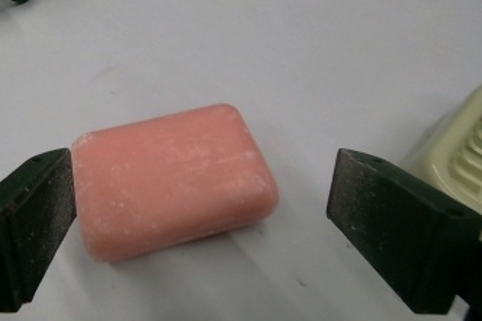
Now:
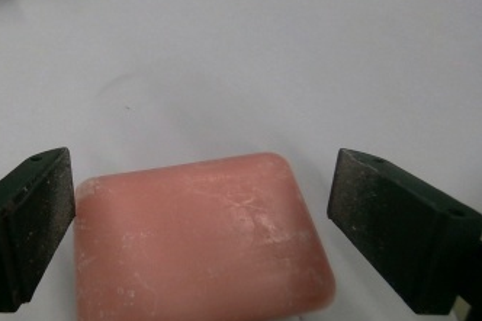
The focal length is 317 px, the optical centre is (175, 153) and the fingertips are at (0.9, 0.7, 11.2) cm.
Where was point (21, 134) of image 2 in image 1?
[25, 122]
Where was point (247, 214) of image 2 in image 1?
[206, 144]
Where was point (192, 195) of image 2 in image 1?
[163, 136]
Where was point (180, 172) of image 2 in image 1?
[154, 122]
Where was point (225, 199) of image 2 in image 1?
[189, 136]
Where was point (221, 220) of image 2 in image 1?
[186, 150]
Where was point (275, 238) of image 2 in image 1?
[228, 158]
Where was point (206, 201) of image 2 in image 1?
[175, 139]
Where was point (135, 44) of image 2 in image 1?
[116, 43]
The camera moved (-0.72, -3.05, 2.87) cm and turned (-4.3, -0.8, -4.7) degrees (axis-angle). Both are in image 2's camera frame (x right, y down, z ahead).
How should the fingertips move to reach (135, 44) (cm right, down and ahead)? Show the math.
In image 1: (116, 43)
Lens distortion: small
Corrected for the turn = (116, 43) rotated by (4.3, 0.8, 4.7) degrees = (129, 11)
Disparity in y = 11 - 44 = -33 px
Pixels from centre = 11 - 153 = -142 px
Depth = (focal length × move down - pixels from centre × move ahead) / disparity = (317 × (-3.05) - (-142) × 2.87) / (-33) = (-966.85 - (-407.54)) / (-33) = -559.31 / (-33) = 16.9 cm
Right of the camera = (x - centre x) × depth / focal length = (135 - 175) × 16.9 / 317 = -2.1 cm
Down from the camera = (y - centre y) × depth / focal length = (44 - 153) × 16.9 / 317 = -5.8 cm
Offset = (right, down, depth) - fingertips = (-2.1, -5.8, 16.9) - (0.9, 0.7, 11.2) = (-3.0, -6.5, 5.7) cm
Between the fingers? no
